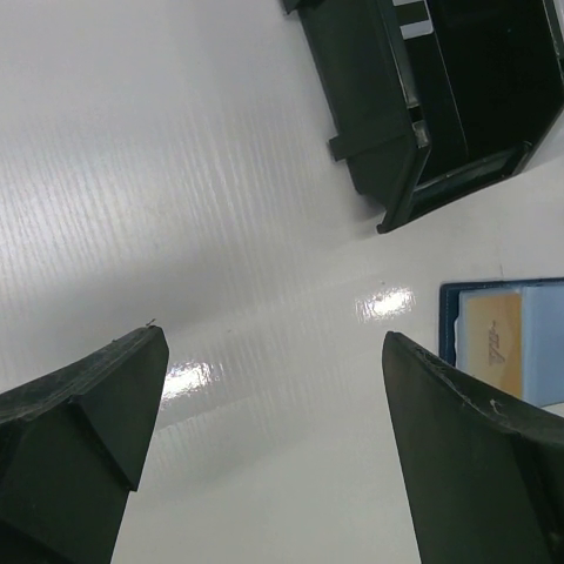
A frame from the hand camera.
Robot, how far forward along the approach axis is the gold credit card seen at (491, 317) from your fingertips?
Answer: 0.114 meters ahead.
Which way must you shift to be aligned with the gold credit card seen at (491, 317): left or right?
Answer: Right for the gold credit card seen at (491, 317).
